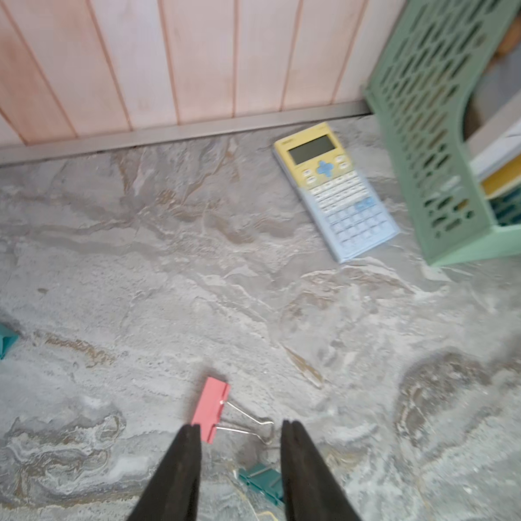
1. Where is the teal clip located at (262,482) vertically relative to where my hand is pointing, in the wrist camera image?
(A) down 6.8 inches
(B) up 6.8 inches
(A)
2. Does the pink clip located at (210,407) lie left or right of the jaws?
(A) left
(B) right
(A)
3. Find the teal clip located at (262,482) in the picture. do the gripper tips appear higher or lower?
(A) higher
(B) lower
(A)
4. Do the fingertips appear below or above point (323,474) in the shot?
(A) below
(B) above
(B)
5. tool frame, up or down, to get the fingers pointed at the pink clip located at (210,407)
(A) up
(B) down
(B)
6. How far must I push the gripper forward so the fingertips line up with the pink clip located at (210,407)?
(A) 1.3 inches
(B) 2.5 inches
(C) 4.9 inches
(C)
